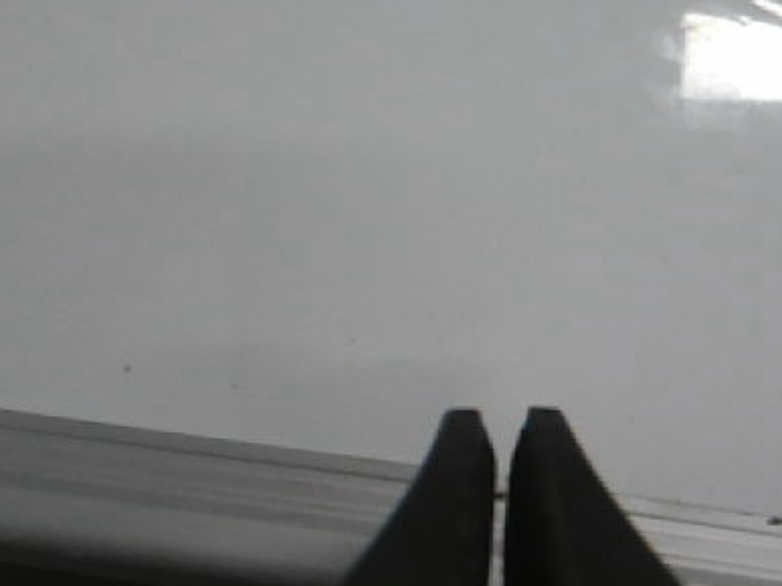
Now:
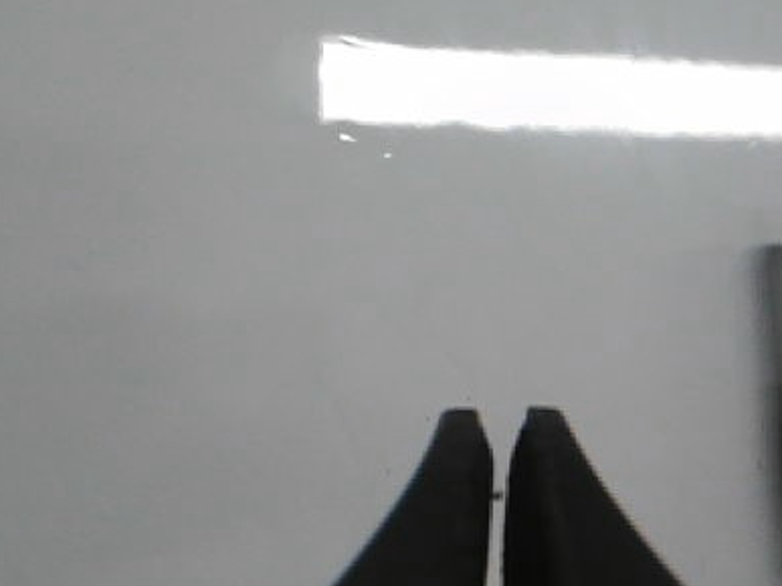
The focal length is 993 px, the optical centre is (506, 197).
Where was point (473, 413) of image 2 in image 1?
on the gripper
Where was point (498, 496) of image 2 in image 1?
moved
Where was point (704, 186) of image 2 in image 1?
out of view
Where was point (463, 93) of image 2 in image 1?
out of view
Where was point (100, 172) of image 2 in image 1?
out of view
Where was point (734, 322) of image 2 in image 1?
out of view
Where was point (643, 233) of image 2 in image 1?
out of view
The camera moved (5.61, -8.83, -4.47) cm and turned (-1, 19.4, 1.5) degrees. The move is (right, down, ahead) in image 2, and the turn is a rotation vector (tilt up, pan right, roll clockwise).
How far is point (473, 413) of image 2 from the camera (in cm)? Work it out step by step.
Same point in image 1: it moves with the camera, so can't triangulate
Depth ≈ 10.8 cm
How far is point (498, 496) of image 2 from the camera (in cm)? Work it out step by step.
Same point in image 1: it moved, so can't triangulate
Depth ≈ 19.5 cm
